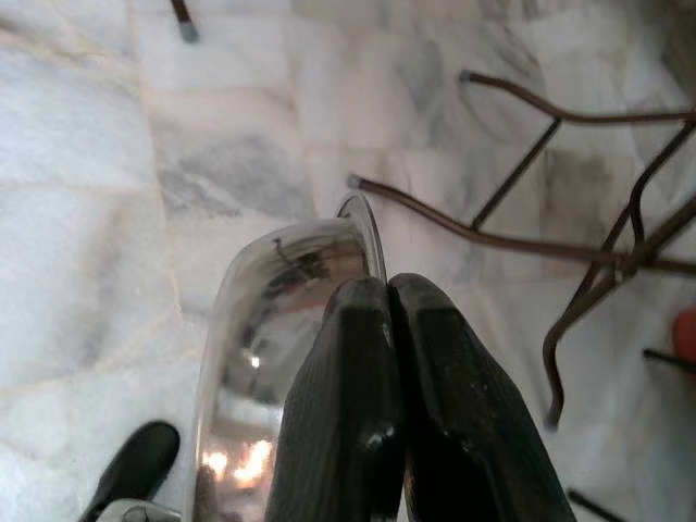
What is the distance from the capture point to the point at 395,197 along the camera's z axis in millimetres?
755

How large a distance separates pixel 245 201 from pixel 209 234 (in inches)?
3.22

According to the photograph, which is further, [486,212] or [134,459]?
[486,212]

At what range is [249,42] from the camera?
80.2 cm

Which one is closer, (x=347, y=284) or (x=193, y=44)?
(x=347, y=284)

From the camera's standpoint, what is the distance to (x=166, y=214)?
2.191 ft

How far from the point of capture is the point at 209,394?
19.5 cm

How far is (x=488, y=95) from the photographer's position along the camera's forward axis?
992 mm

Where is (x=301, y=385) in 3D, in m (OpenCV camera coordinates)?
(-0.008, 0.018, 0.066)

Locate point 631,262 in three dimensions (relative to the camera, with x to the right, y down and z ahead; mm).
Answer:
(333, -2, 525)

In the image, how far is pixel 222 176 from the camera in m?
0.718

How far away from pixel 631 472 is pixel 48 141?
123.6cm

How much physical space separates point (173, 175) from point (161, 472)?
424 millimetres

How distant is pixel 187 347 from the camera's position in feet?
2.083

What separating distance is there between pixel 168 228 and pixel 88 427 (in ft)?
0.946

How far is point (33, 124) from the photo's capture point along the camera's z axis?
62.6 cm

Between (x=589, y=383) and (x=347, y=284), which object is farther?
(x=589, y=383)

